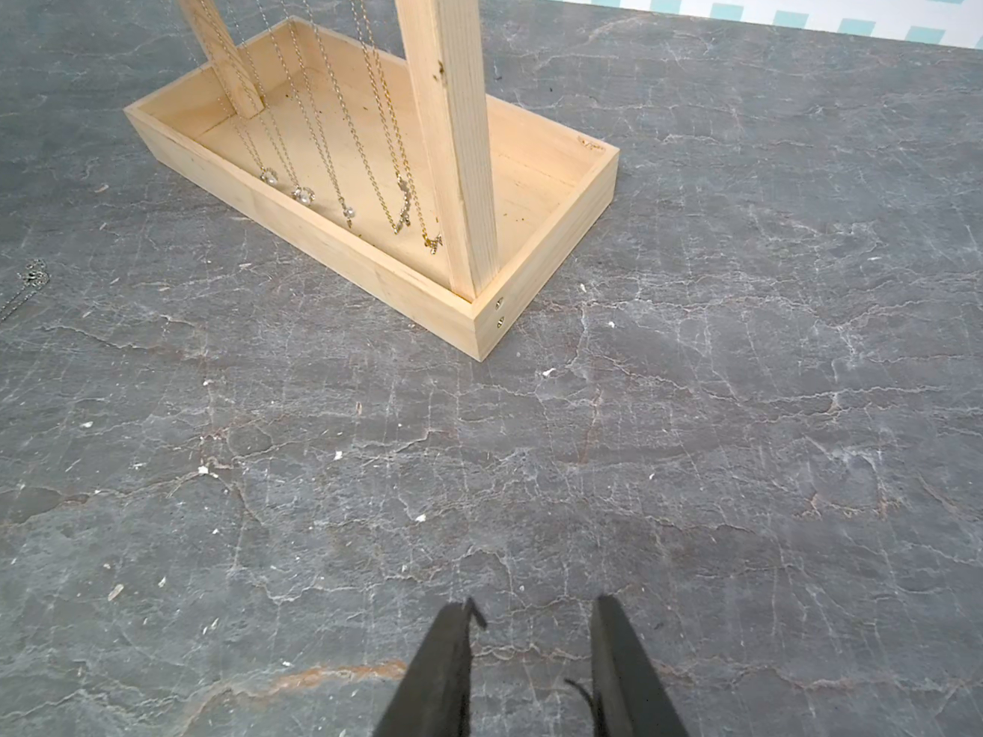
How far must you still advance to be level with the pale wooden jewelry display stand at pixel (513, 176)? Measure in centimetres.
31.3 centimetres
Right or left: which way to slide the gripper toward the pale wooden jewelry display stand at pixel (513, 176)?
left
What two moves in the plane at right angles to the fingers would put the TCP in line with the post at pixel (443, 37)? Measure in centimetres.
3.0 centimetres left, 10.2 centimetres up
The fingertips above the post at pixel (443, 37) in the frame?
no
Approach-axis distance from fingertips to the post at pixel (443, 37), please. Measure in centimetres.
13.1 centimetres
